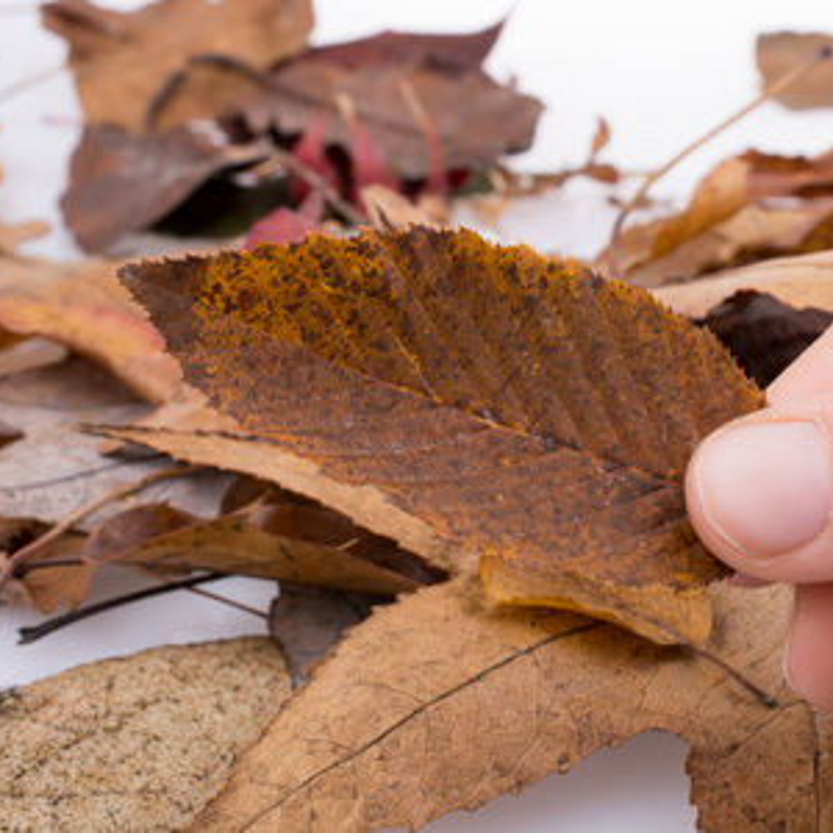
distance camera to the point at 118,226 (mm) = 333
the small leaf fragment at pixel 823,76 depth value (mm) = 373
camera-to-dry autumn leaf at pixel 473,401 distance (mm) = 172
the point at 559,381 or the point at 48,628 nearer camera = point at 559,381
camera-to-point at 112,670 distance (mm) = 210
measured distance the dry autumn leaf at pixel 473,401 to the small leaf fragment at pixel 823,76 (mm) = 220
